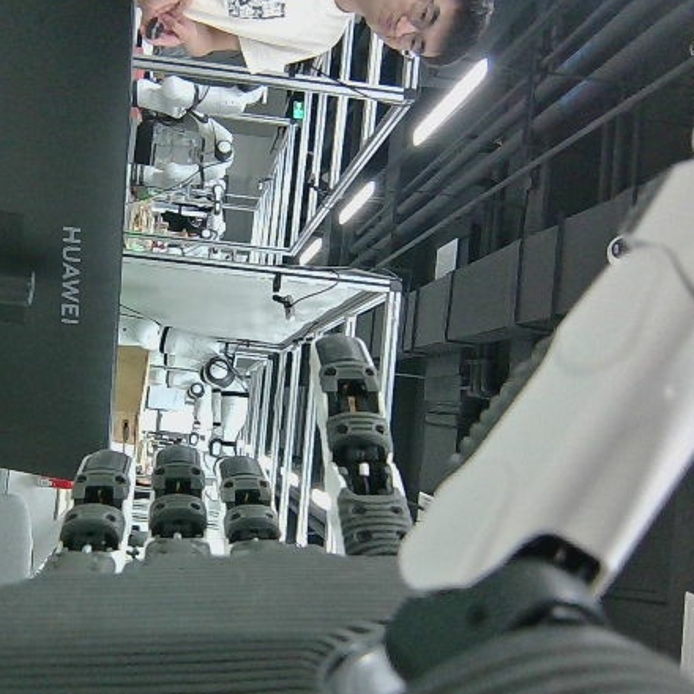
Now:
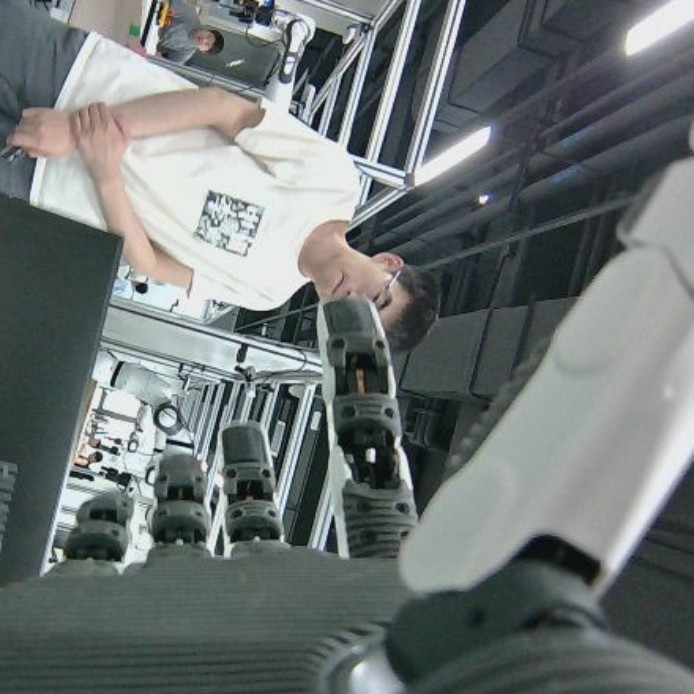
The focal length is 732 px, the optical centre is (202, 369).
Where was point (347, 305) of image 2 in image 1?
moved
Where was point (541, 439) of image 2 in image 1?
on the gripper
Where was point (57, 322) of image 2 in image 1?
[94, 83]
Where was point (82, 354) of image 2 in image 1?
[118, 108]
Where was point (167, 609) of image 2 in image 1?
on the gripper
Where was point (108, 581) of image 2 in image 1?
on the gripper
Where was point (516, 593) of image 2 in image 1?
on the gripper
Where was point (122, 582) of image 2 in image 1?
on the gripper
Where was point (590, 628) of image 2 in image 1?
on the gripper
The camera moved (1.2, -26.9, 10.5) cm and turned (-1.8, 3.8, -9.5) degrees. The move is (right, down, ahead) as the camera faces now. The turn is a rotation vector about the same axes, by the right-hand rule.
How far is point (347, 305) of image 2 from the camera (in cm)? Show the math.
In image 1: it moved, so can't triangulate
Estimated depth ≈ 20.5 cm
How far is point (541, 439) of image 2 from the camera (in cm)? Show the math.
In image 1: it moves with the camera, so can't triangulate
Estimated depth ≈ 7.6 cm
